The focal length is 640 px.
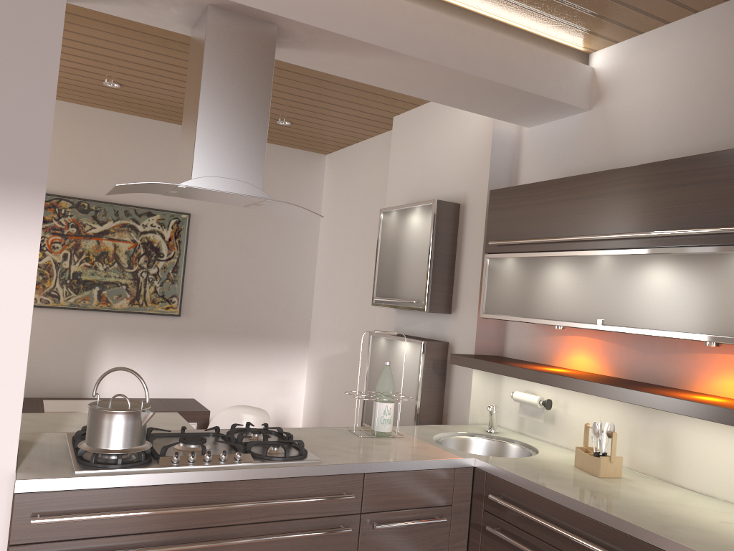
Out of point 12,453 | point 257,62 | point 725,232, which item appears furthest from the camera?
point 257,62

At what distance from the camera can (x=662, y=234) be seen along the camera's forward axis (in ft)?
6.88

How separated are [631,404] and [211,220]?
351 centimetres

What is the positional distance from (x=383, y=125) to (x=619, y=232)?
2427 millimetres

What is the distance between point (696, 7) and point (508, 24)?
71cm

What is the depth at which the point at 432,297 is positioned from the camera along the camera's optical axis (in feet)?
11.0

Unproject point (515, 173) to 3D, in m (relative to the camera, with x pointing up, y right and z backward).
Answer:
(0.53, 0.77, -3.30)

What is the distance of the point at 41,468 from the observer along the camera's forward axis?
1.87m

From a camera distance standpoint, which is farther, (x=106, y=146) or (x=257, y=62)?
(x=106, y=146)

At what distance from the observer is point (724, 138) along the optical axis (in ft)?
7.58

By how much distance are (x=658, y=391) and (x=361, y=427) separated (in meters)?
1.27

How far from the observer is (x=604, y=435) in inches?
95.0

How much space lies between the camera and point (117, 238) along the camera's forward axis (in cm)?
468

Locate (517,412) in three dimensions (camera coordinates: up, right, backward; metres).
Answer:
(-0.67, 0.74, -3.12)

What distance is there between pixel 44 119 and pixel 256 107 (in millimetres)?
681

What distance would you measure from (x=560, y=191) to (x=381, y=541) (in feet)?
4.98

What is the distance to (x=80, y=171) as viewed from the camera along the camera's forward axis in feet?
15.0

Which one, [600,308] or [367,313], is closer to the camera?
[600,308]

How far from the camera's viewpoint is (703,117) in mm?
2389

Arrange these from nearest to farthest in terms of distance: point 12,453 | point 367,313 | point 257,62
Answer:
point 12,453 → point 257,62 → point 367,313

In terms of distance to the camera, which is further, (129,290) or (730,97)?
(129,290)

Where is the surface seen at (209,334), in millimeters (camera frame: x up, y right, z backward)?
(-468, -1244, -5026)

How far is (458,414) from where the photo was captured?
3.28 meters
